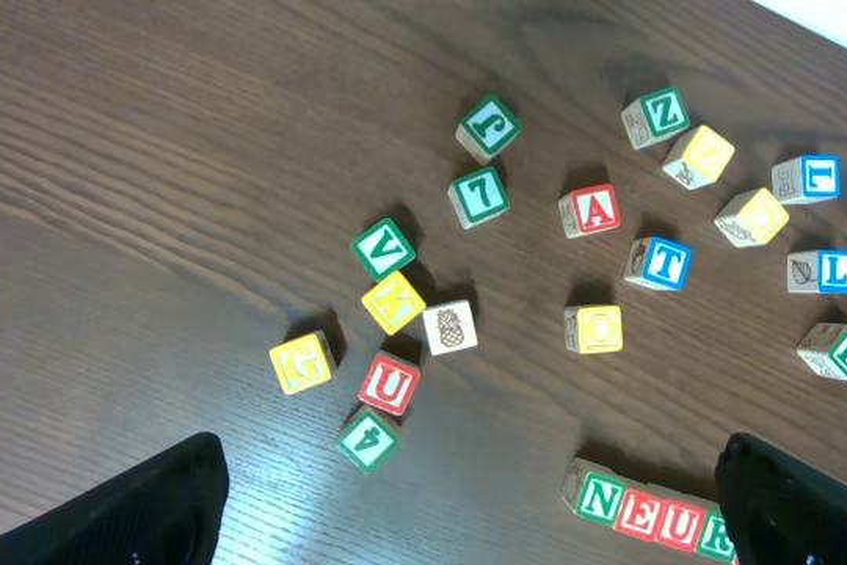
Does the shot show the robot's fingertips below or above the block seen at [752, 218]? below
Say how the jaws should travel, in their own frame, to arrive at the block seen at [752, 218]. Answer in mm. 198 mm to the right, 43 mm down, 266 mm forward
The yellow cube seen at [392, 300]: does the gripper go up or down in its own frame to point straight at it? down
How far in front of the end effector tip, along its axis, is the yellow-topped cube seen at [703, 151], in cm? 28.4 cm
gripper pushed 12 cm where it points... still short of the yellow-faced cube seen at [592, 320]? yes
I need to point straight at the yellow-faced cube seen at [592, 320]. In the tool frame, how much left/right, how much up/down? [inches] 3.2 in to the right, 3.9 in down
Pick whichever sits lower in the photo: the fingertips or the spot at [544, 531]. the spot at [544, 531]
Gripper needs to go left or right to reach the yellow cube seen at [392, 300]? left
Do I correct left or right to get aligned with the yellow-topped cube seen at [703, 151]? right
